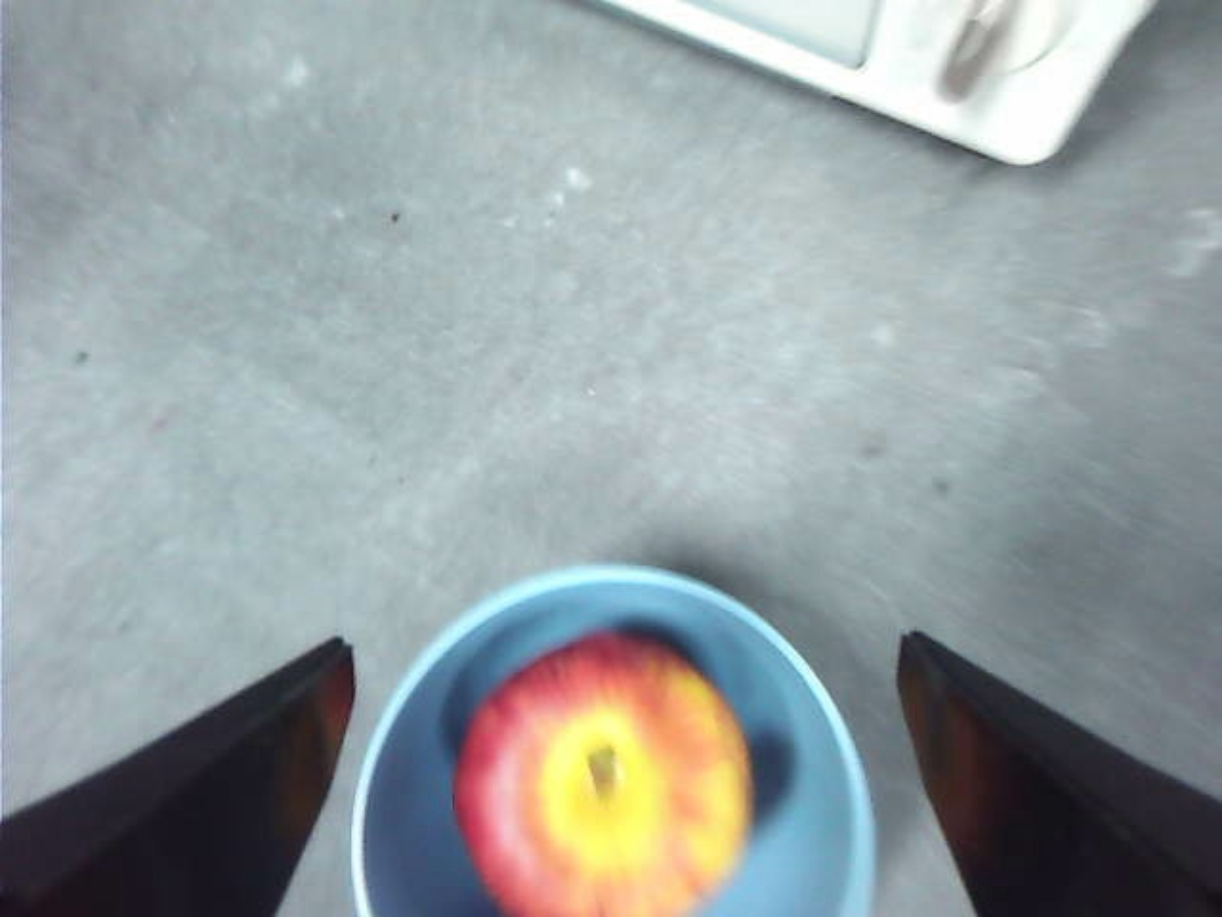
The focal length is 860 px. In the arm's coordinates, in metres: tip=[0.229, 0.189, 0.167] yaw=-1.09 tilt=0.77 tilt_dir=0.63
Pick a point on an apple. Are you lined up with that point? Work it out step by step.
Apple: pixel (606, 776)
Where the gripper would land, going straight down: (673, 716)
Offset right in the picture ~ -0.016 m
Offset up in the picture ~ -0.013 m
Picture right, in the arm's axes = (cos(yaw), sin(yaw)) = (cos(-1.09), sin(-1.09)) = (0.462, -0.887)
Picture up, in the arm's axes = (-sin(yaw), cos(yaw)) = (0.887, 0.462)
Move = offset right * picture right + offset up * picture up = -0.016 * (0.462, -0.887) + (-0.013) * (0.887, 0.462) = (-0.019, 0.008) m
New position = tip + move = (0.229, 0.189) + (-0.019, 0.008) = (0.210, 0.197) m
Distance to move = sqrt((-0.019)**2 + 0.008**2) = 0.021 m
Lined up (within 0.02 m)? 0.021 >= 0.02, so no
